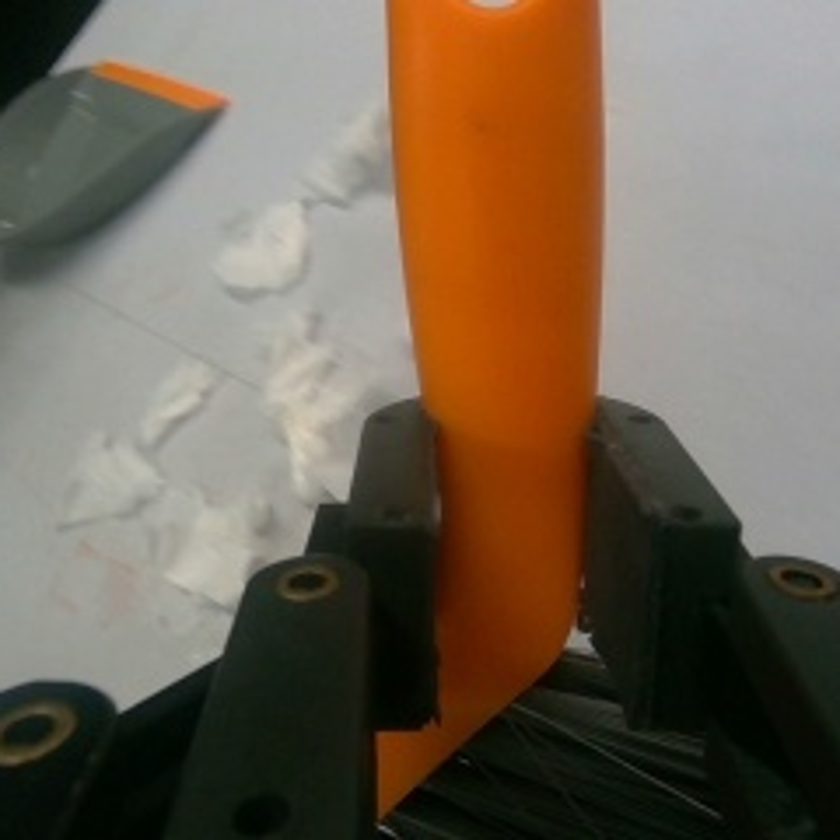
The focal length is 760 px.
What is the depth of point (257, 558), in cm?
26.1
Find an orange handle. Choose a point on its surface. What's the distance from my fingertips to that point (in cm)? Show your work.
Where the fingertips would meet: pixel (499, 477), depth ≈ 11.2 cm
Orange handle: pixel (495, 68), depth ≈ 7.9 cm
Ahead = object depth - fingertip depth = 7.9 - 11.2 = -3.3 cm
Right of the fingertips ≈ -0.3 cm
Down from the fingertips ≈ -4.5 cm
Distance = √(ahead² + right² + down²) = √((-3.3)² + (-0.3)² + (-4.5)²) = 5.6 cm
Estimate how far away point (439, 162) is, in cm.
8.4
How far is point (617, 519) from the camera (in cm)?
8.6
